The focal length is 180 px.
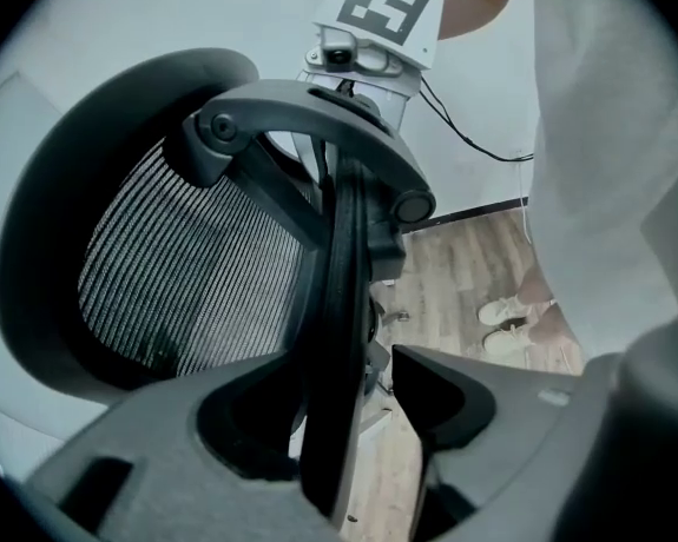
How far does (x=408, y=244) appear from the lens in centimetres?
120.8

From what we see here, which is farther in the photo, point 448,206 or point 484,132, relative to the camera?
point 448,206

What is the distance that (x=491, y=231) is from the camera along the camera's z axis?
36.84 inches

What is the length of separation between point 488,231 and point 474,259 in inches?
9.51

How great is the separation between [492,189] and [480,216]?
0.203 meters

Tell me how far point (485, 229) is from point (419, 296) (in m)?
0.646

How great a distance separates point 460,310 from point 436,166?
0.786 m

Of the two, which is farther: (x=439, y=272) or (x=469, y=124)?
(x=439, y=272)

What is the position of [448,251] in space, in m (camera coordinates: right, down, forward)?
(0.706, -0.123, 1.038)

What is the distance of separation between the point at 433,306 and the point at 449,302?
98 millimetres

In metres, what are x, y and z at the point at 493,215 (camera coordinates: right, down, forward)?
(1.059, -0.378, 0.961)

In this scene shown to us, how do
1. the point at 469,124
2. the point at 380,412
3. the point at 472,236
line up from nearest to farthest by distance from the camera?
1. the point at 469,124
2. the point at 380,412
3. the point at 472,236

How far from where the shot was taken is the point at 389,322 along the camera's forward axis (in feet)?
3.397

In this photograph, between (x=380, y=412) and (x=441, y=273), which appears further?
(x=441, y=273)

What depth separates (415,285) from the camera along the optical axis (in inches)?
41.53

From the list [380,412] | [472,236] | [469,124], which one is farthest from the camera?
[472,236]

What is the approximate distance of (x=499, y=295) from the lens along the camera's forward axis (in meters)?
0.787

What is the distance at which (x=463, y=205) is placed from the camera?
101.7 centimetres

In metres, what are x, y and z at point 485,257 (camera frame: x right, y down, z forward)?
(0.888, -0.078, 0.903)

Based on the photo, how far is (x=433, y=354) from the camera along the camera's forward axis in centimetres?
9.1

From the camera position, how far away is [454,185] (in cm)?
88.1

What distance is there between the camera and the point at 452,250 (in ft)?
3.378

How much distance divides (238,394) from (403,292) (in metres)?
1.113
